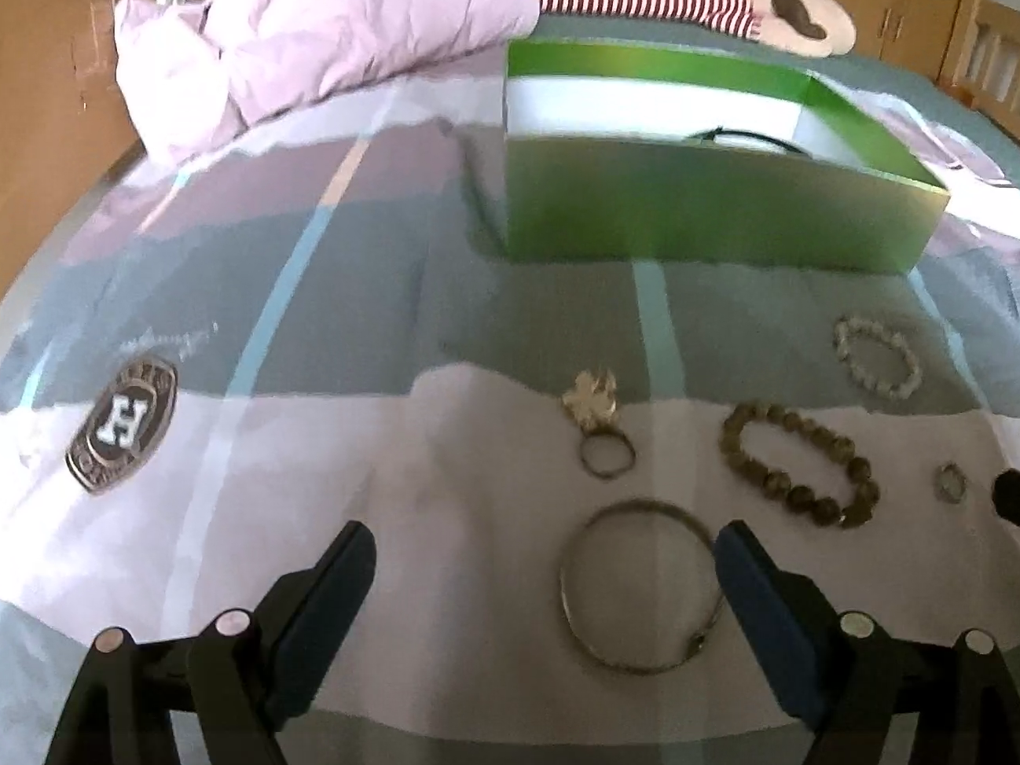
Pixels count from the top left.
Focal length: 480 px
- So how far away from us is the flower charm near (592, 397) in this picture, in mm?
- roughly 188 mm
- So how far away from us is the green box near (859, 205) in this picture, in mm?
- roughly 212 mm
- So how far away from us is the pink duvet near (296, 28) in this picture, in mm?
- roughly 359 mm
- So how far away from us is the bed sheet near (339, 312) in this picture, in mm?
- roughly 222 mm
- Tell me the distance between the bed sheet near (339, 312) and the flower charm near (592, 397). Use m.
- roughly 0.131 m
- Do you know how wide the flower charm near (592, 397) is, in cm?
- roughly 2.1 cm
